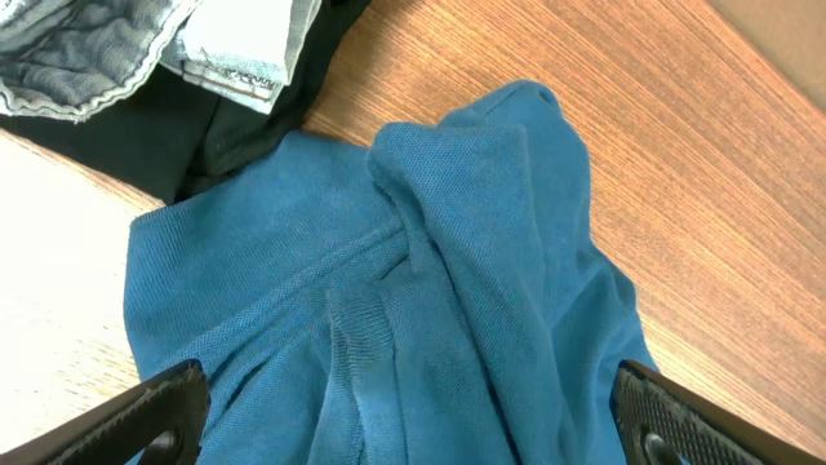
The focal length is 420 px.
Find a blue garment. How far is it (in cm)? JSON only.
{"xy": [385, 288], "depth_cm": 17.1}
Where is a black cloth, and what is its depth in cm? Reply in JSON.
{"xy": [176, 137], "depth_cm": 16.5}
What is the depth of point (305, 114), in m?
0.212
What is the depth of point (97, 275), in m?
0.181
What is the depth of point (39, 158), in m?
0.178
